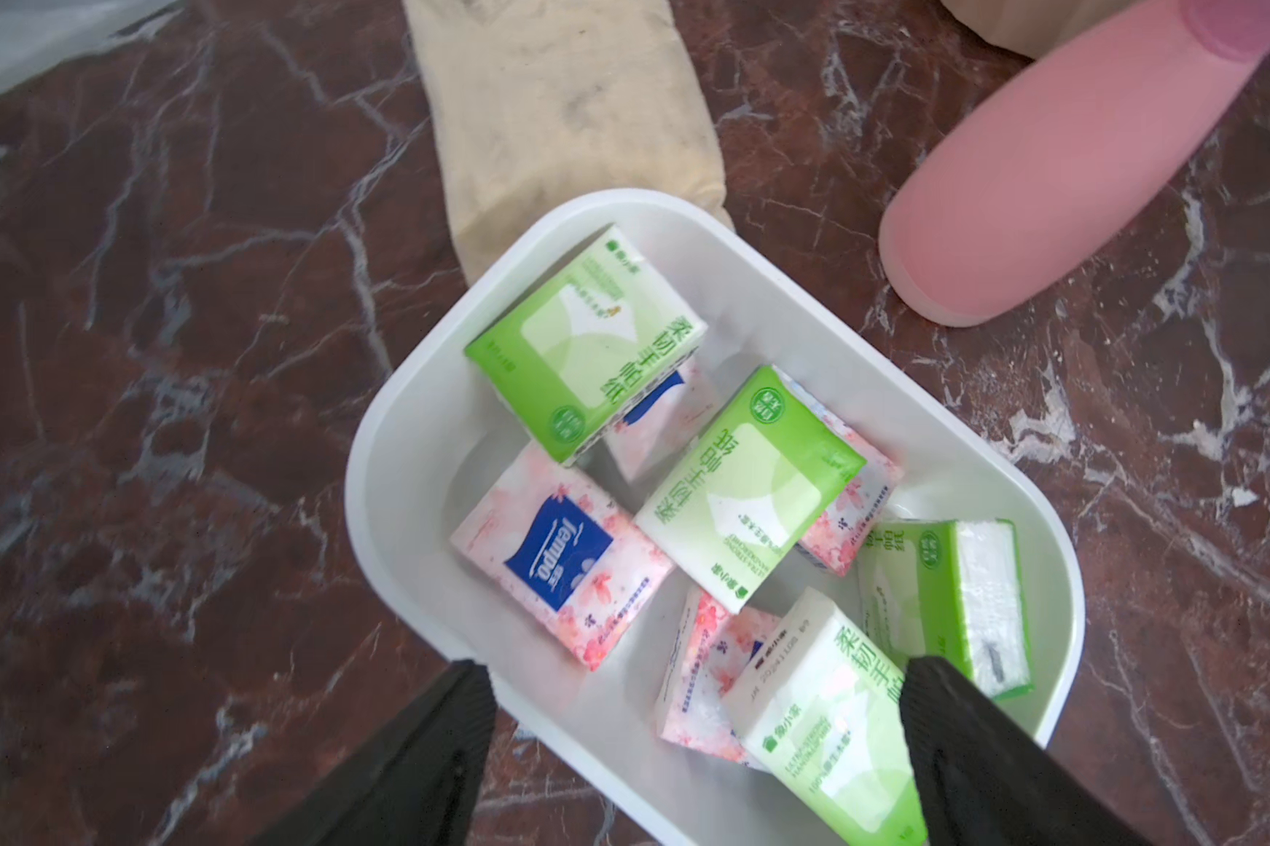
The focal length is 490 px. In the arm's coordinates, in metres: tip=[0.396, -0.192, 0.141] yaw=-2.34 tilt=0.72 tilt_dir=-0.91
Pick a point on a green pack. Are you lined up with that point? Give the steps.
Green pack: at (939, 571)
Spot straight below the gripper: (661, 601)
Error right in the picture ≈ 0.094 m
Error up in the picture ≈ 0.014 m
Picture right, in the arm's axes = (cos(yaw), sin(yaw)) = (cos(-2.34), sin(-2.34)) = (-0.696, -0.718)
Picture up, in the arm's axes = (-sin(yaw), cos(yaw)) = (0.718, -0.696)
Move = error right × picture right + error up × picture up = 0.094 × (-0.696, -0.718) + 0.014 × (0.718, -0.696) = (-0.055, -0.077) m
Goal = tip + move = (0.396, -0.192) + (-0.055, -0.077) = (0.341, -0.269) m
Distance to move = √((-0.055)² + (-0.077)²) = 0.095 m
Lined up (within 0.02 m)? 0.095 ≥ 0.02, so no
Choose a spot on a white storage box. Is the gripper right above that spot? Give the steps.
White storage box: at (438, 437)
Spot straight below the gripper: (661, 601)
Error right in the picture ≈ -0.091 m
Error up in the picture ≈ 0.062 m
Picture right, in the arm's axes = (cos(yaw), sin(yaw)) = (cos(-2.34), sin(-2.34)) = (-0.696, -0.718)
Picture up, in the arm's axes = (-sin(yaw), cos(yaw)) = (0.718, -0.696)
Move = error right × picture right + error up × picture up = -0.091 × (-0.696, -0.718) + 0.062 × (0.718, -0.696) = (0.108, 0.022) m
Goal = tip + move = (0.396, -0.192) + (0.108, 0.022) = (0.504, -0.170) m
Distance to move = √(0.108² + 0.022²) = 0.110 m
Lined up (within 0.02 m)? 0.110 ≥ 0.02, so no
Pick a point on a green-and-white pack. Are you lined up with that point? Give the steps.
Green-and-white pack: at (604, 331)
Spot straight below the gripper: (661, 601)
Error right in the picture ≈ -0.025 m
Error up in the picture ≈ 0.093 m
Picture right, in the arm's axes = (cos(yaw), sin(yaw)) = (cos(-2.34), sin(-2.34)) = (-0.696, -0.718)
Picture up, in the arm's axes = (-sin(yaw), cos(yaw)) = (0.718, -0.696)
Move = error right × picture right + error up × picture up = -0.025 × (-0.696, -0.718) + 0.093 × (0.718, -0.696) = (0.084, -0.047) m
Goal = tip + move = (0.396, -0.192) + (0.084, -0.047) = (0.480, -0.239) m
Distance to move = √(0.084² + (-0.047)²) = 0.096 m
Lined up (within 0.02 m)? 0.096 ≥ 0.02, so no
